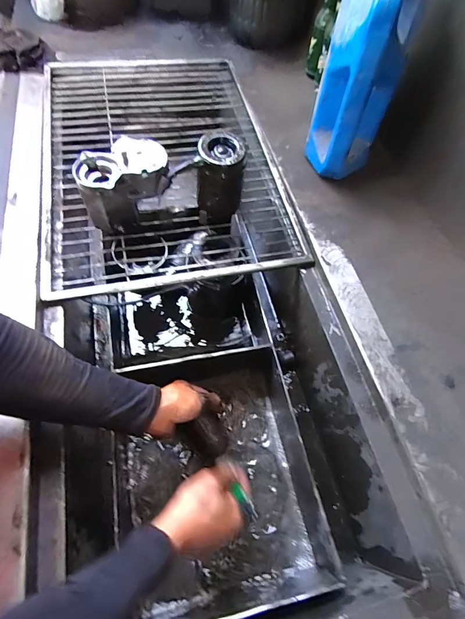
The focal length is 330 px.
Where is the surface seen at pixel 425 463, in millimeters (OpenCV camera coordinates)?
(236, 188, 406)

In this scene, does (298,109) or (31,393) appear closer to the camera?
(31,393)

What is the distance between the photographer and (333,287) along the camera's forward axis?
528mm

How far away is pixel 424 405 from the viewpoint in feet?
1.447

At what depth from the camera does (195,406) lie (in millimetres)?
466

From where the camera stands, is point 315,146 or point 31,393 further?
point 315,146

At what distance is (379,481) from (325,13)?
2.899 ft

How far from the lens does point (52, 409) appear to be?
361 mm

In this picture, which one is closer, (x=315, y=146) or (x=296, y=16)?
(x=315, y=146)

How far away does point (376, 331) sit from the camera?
49.0 centimetres

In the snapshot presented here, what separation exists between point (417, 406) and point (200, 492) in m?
0.300

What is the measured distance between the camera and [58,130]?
2.186 ft

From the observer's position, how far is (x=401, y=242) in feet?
1.913

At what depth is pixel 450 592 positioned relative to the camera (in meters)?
0.368

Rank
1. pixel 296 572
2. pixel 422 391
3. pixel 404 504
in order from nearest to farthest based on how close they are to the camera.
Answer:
pixel 404 504 < pixel 422 391 < pixel 296 572

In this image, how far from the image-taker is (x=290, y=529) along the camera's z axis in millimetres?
524

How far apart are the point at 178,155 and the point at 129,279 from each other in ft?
0.981

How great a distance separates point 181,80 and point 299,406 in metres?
0.782

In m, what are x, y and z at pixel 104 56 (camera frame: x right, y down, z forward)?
(-0.312, -0.618, 0.812)

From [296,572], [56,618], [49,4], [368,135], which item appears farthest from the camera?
[49,4]

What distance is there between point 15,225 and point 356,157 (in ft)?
2.687

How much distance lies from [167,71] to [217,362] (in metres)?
0.689

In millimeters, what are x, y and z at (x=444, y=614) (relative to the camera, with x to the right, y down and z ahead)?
(223, 321, 349)
